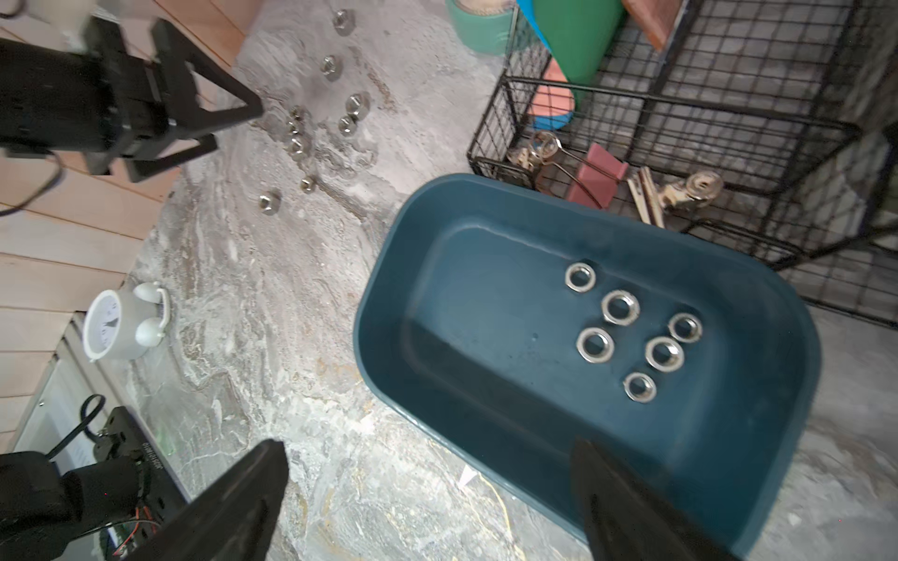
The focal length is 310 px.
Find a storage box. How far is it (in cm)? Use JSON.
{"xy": [388, 291], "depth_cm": 26.2}
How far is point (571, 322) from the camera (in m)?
0.244
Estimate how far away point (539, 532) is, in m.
0.231
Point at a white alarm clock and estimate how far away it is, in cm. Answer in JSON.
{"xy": [122, 325], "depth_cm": 40.1}
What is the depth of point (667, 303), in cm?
22.2
